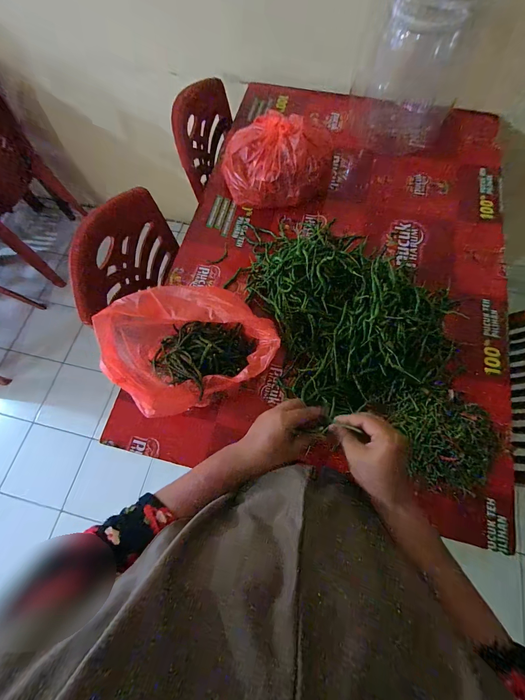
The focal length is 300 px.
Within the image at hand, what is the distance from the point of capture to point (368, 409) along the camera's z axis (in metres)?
0.609

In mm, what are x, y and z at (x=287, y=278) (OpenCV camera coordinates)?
(52, -152, 632)

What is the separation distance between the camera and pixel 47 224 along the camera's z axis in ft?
5.621

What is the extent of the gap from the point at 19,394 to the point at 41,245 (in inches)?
34.03

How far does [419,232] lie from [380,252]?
12.3 cm

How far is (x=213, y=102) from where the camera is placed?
922 millimetres

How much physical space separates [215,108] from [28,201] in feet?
4.162

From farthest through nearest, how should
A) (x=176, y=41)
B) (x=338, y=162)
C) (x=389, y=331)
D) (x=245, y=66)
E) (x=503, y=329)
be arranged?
(x=245, y=66) > (x=176, y=41) > (x=338, y=162) > (x=503, y=329) > (x=389, y=331)

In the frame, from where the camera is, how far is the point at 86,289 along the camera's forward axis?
716 mm

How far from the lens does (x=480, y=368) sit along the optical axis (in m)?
0.679

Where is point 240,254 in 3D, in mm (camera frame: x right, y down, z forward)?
(-56, -250, 780)

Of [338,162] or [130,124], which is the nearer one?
[338,162]

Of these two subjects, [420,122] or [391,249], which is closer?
[391,249]

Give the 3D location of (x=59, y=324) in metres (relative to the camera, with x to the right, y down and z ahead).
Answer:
(-1.088, -0.135, 1.606)

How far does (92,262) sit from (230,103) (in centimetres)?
70.6

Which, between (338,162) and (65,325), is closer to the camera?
(338,162)

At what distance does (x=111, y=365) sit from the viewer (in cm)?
52.5

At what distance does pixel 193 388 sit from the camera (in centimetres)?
59.7

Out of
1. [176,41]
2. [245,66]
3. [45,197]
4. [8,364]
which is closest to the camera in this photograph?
[176,41]

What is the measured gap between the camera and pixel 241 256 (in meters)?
0.777

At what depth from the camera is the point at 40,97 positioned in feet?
4.478

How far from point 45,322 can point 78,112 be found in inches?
41.98

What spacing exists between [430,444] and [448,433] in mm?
39
